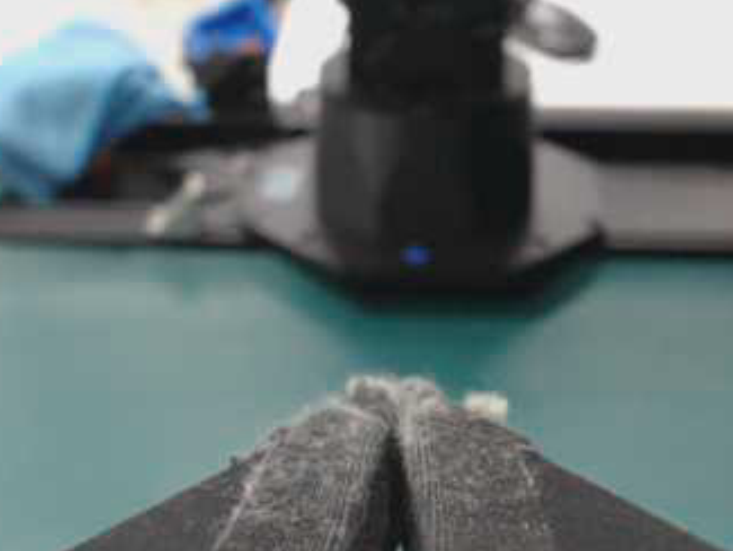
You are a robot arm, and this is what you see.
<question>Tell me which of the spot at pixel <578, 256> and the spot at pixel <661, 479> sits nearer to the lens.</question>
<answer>The spot at pixel <661, 479></answer>
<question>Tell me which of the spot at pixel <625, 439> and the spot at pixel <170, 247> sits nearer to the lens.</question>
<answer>The spot at pixel <625, 439></answer>
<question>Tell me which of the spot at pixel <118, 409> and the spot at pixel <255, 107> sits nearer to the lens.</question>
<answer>The spot at pixel <118, 409></answer>
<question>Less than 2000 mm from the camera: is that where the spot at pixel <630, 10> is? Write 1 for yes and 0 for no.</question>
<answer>1</answer>
